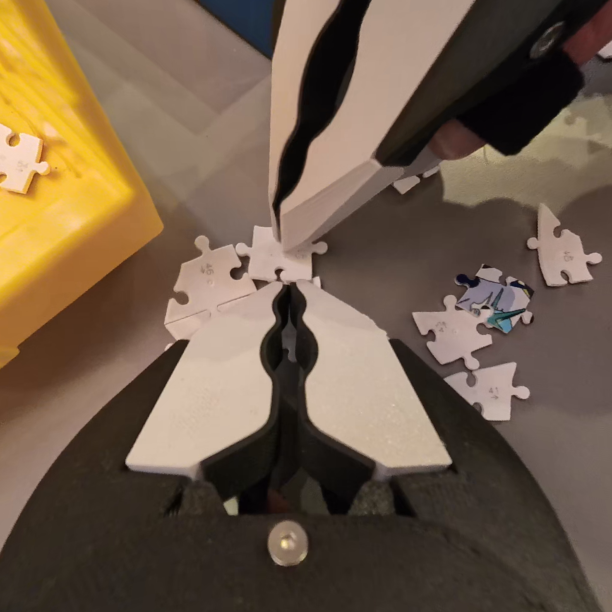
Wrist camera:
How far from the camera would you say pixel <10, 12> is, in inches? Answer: about 2.3 inches
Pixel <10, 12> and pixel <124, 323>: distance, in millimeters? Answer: about 100 millimeters
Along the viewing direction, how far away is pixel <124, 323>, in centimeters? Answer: about 13.4 centimeters
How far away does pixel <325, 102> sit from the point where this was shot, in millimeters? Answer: about 109 millimeters
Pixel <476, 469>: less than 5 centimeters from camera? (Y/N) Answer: N
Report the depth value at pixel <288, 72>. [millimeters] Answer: about 105 millimeters
